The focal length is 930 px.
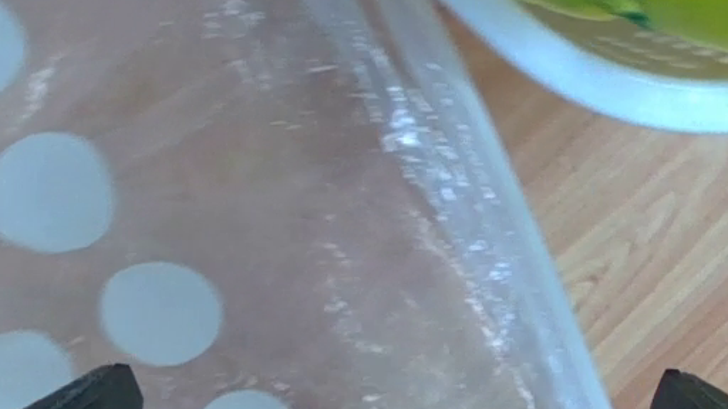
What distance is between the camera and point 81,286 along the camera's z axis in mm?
225

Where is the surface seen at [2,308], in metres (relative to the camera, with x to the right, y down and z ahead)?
(-0.086, 0.025, 0.222)

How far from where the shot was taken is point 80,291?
22.5 cm

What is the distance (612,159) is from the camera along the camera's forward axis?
0.277 metres

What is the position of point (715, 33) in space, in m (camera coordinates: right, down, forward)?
(0.057, -0.027, 0.148)

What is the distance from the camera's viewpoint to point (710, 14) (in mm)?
147

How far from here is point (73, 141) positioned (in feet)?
0.738

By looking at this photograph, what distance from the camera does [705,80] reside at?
0.617ft

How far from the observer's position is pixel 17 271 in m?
0.221

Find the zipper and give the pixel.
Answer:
[558,369]

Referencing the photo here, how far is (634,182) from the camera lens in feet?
0.915
